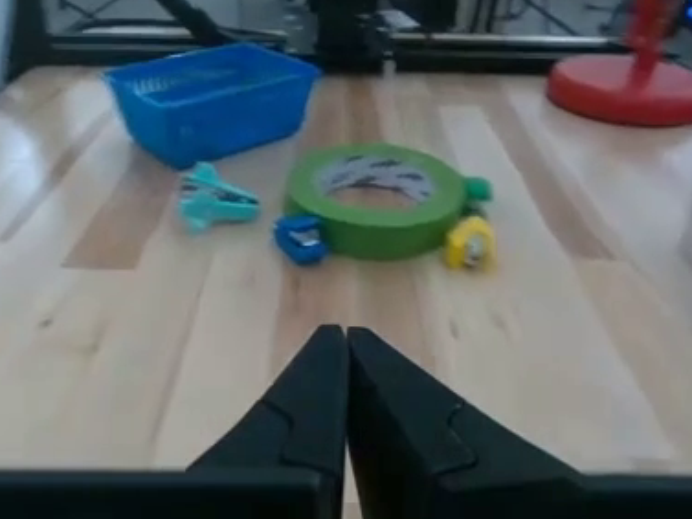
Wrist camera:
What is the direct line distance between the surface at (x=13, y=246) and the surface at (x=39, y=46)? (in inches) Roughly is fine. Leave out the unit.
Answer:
16
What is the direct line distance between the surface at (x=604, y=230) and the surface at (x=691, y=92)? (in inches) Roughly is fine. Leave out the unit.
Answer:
11
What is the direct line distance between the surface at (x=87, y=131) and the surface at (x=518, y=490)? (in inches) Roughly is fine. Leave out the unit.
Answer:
21
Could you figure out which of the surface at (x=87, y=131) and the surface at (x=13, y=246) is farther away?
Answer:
surface at (x=87, y=131)
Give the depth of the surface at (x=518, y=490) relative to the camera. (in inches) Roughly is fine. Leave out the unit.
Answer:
2
